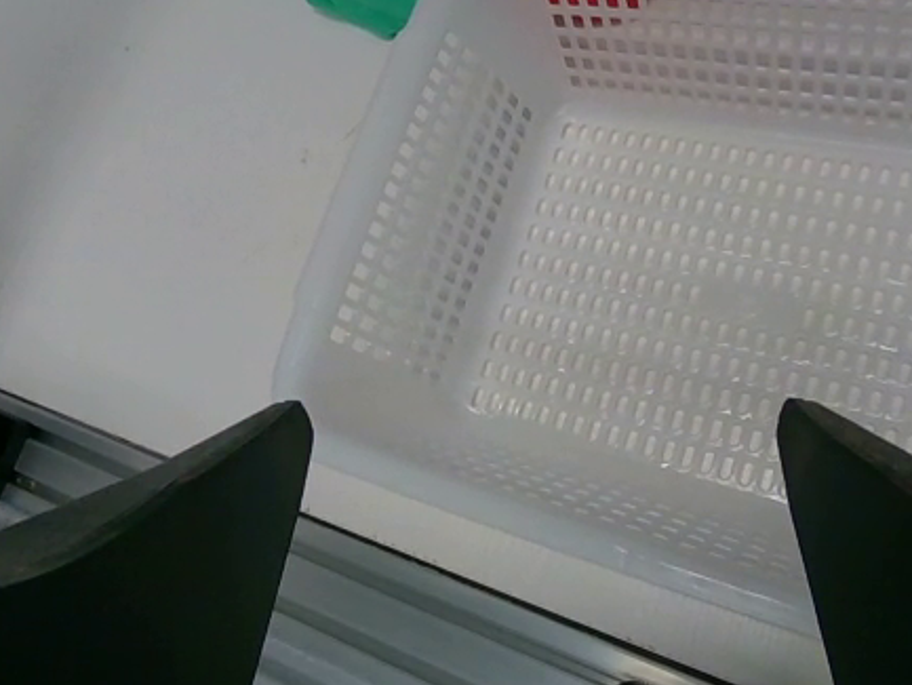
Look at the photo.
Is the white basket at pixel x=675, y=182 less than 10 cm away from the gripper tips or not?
no
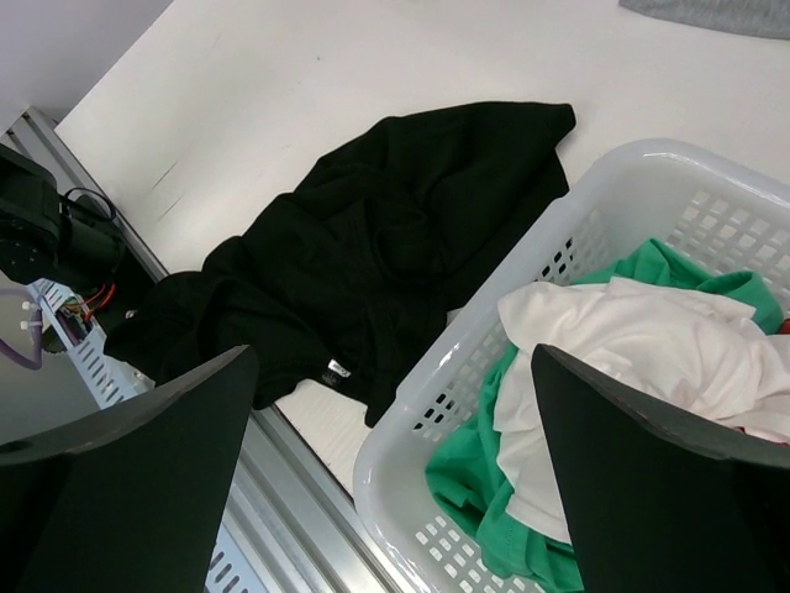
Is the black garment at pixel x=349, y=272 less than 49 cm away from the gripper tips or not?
yes
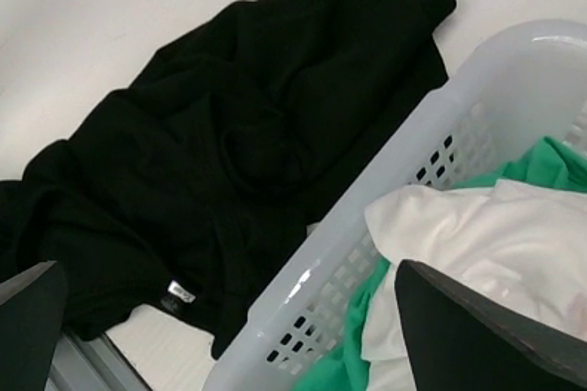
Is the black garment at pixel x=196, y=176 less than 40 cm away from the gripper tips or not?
yes
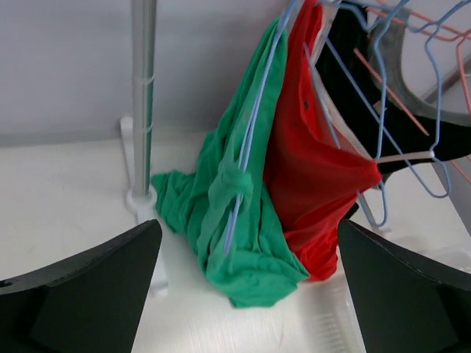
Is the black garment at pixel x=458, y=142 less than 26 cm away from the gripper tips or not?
no
